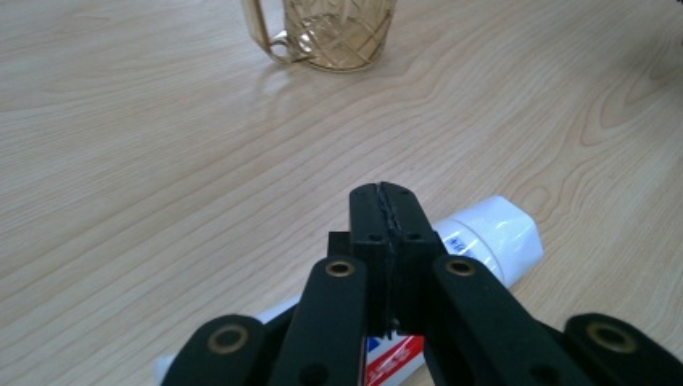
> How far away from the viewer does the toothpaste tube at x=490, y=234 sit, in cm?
Approx. 14.8 cm
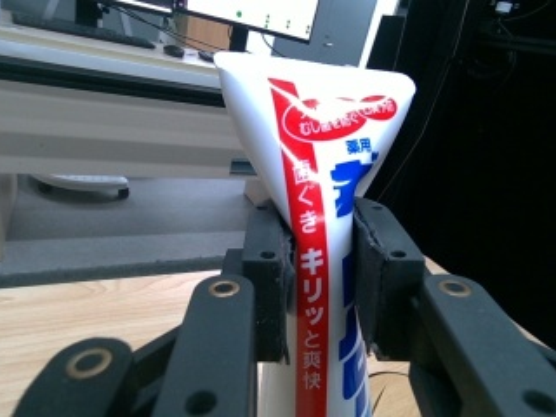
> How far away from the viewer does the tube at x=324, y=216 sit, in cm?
Approx. 9.2 cm
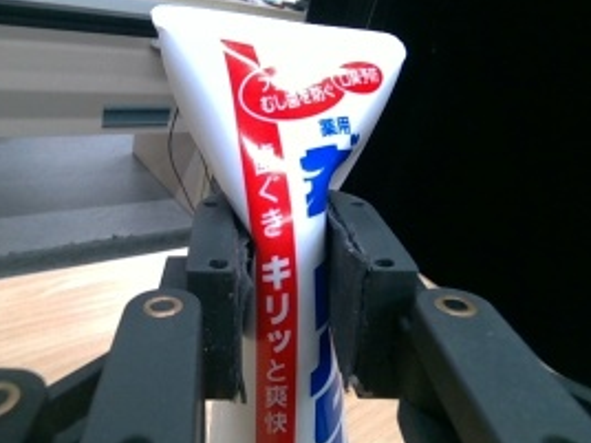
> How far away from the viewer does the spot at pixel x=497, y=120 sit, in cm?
Approx. 122.2 cm
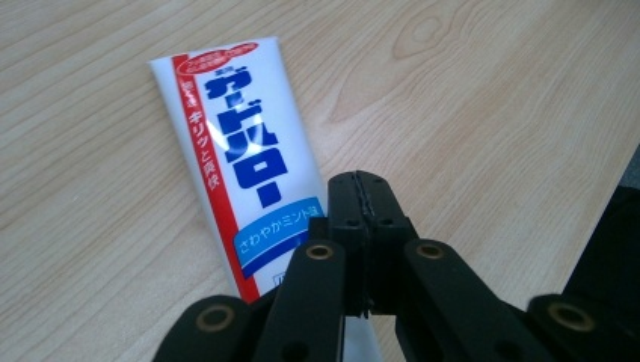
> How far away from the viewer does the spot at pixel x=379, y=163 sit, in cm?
Approx. 15.5 cm
